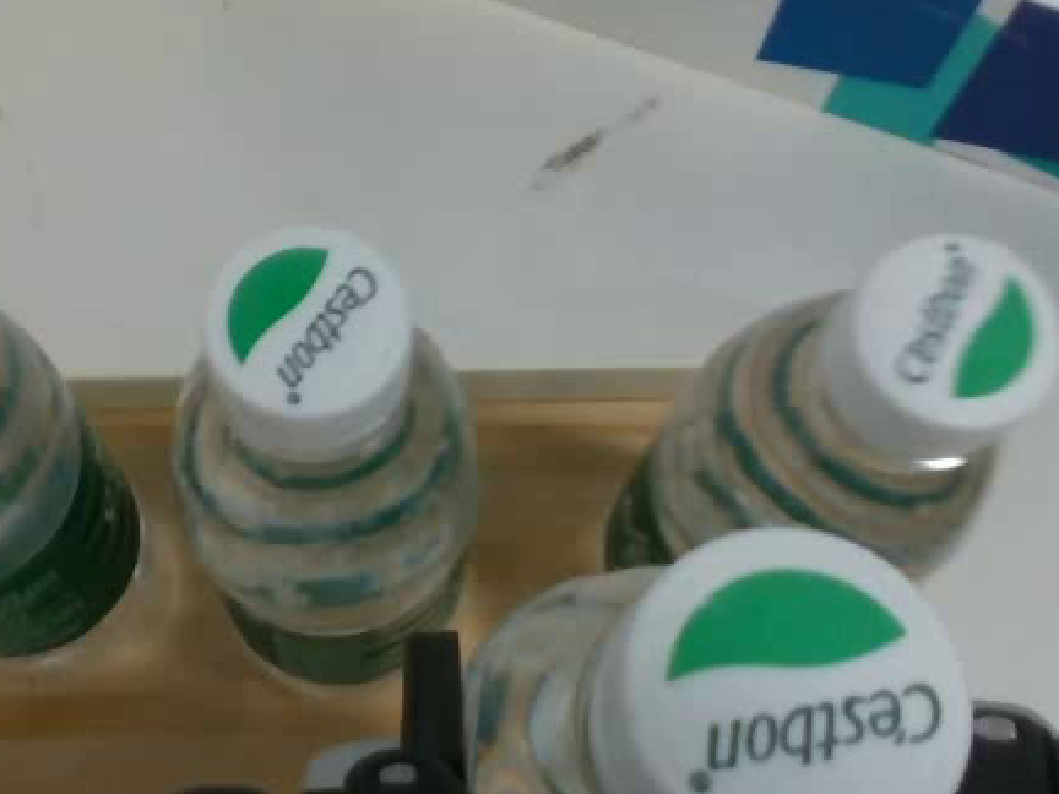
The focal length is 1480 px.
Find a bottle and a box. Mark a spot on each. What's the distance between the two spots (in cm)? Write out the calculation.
Bottle: at (849, 415), depth ≈ 23.3 cm
Box: at (832, 23), depth ≈ 41.6 cm
Difference across the image ≈ 13.2 cm
Depth difference = 41.6 - 23.3 = 18.3 cm
Straight-line distance = √(difference across the image² + depth difference²) = √(13.2² + 18.3²) = 22.6 cm
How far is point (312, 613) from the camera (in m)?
0.29
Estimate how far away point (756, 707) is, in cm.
13.6
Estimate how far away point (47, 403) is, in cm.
29.6
